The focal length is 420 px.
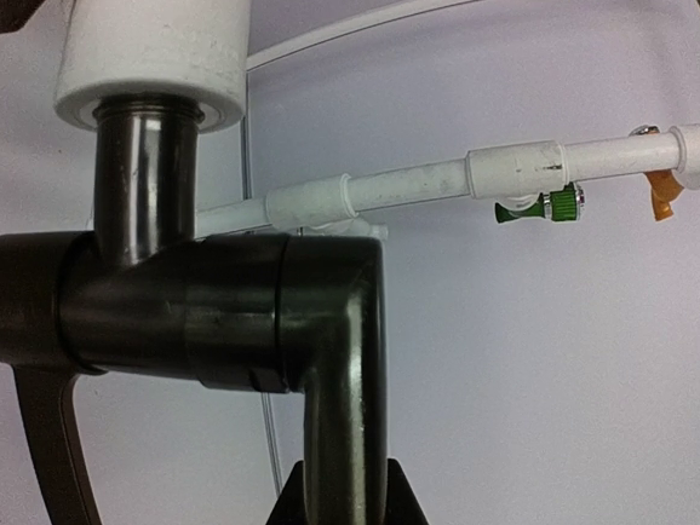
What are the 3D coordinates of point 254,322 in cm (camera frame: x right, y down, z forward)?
(-1.4, 0.9, 5.9)

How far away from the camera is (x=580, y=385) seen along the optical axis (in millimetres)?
554

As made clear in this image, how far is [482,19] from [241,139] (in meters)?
0.510

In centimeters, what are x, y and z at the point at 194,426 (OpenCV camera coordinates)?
(-21.8, 23.0, 52.7)

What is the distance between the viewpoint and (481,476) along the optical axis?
0.594 meters

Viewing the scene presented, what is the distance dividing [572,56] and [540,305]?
430 millimetres

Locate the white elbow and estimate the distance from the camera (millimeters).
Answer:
(151, 46), 51 millimeters

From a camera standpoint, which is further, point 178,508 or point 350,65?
point 350,65

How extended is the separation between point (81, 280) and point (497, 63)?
0.736 meters

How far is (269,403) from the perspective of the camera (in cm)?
71.2

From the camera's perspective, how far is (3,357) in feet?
0.206

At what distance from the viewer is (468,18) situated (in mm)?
660

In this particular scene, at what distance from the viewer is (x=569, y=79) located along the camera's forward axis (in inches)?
23.20

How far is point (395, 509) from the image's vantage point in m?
0.069

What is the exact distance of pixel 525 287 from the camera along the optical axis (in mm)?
600

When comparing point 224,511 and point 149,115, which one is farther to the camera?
point 224,511

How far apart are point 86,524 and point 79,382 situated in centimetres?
39.4

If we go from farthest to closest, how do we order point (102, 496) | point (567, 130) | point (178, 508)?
point (567, 130) → point (178, 508) → point (102, 496)
